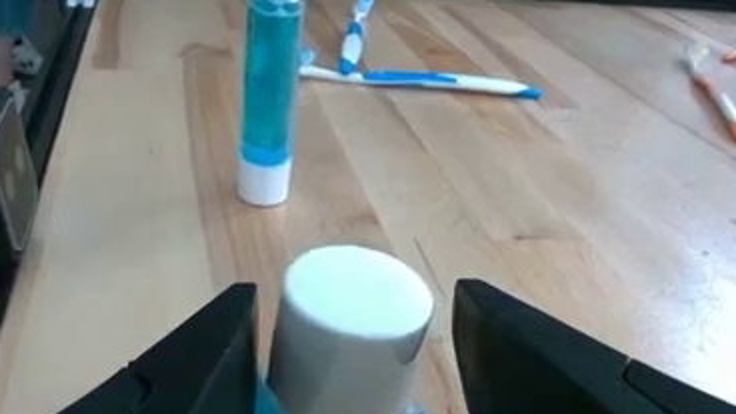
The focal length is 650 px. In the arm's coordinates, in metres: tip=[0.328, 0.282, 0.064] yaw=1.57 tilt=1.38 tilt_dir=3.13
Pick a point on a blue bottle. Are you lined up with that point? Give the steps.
Blue bottle: pixel (347, 391)
Spot straight below the gripper: (369, 314)
Gap right in the picture ~ -0.005 m
Gap up in the picture ~ -0.020 m
Picture right, in the arm's axes = (cos(yaw), sin(yaw)) = (cos(1.57), sin(1.57)) = (0.001, 1.000)
Picture up, in the arm's axes = (-sin(yaw), cos(yaw)) = (-1.000, 0.001)
Move = gap right * picture right + gap up * picture up = -0.005 * (0.001, 1.000) + (-0.020) * (-1.000, 0.001) = (0.020, -0.005) m
Target = tip + move = (0.328, 0.282) + (0.020, -0.005) = (0.348, 0.277) m
Length of the move = sqrt(0.020**2 + (-0.005)**2) = 0.021 m
Lined up (within 0.02 m)? 0.021 >= 0.02, so no
